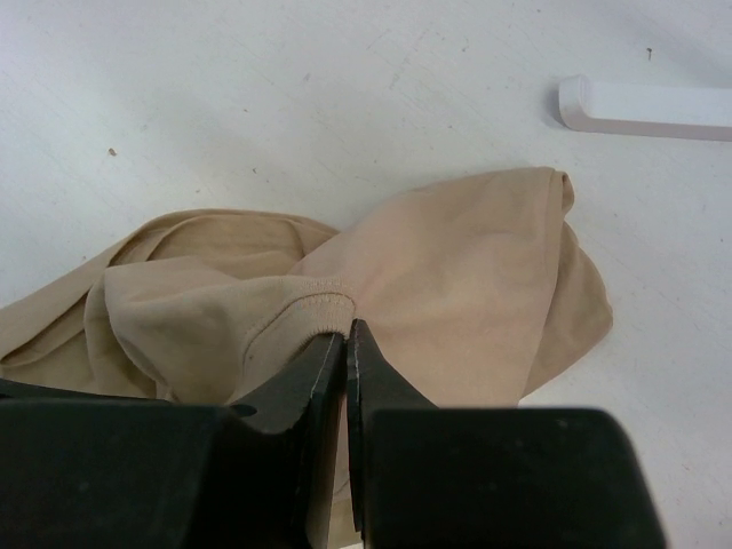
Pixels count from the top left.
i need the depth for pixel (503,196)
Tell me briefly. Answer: Maybe 274 mm.
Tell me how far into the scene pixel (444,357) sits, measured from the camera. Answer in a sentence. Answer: Pixel (444,357) sits about 249 mm away.
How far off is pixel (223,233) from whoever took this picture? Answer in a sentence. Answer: It's 313 mm away.
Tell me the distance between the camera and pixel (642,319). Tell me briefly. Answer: Close to 311 mm.
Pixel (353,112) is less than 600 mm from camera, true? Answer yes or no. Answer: yes
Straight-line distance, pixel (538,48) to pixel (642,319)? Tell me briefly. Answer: Roughly 215 mm in a straight line.
